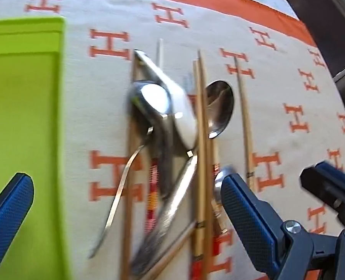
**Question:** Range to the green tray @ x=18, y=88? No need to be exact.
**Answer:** About 7 in

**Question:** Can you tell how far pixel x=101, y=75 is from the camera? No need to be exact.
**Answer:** About 9 in

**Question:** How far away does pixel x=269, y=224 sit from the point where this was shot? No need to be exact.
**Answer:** About 3 in

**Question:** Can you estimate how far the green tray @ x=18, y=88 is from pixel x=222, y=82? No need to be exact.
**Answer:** About 8 in

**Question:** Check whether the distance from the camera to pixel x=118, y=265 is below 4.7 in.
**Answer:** No

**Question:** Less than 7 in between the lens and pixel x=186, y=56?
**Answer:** No

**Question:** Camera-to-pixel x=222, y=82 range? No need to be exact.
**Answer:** About 10 in

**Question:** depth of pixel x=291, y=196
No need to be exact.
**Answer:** About 11 in

